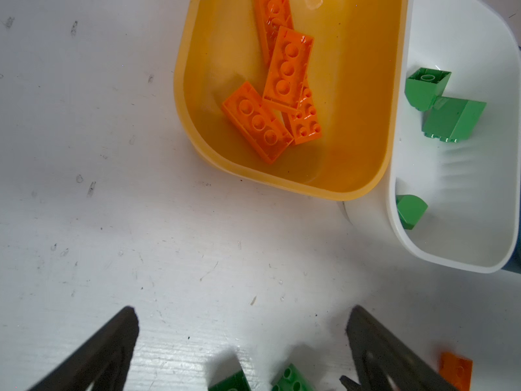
Is the left half of the image free of the part of the white tub seen at x=471, y=209?
=> Yes.
After turning this image 90 degrees to the left, is the white tub seen at x=471, y=209 in the top or bottom half?
=> Top.
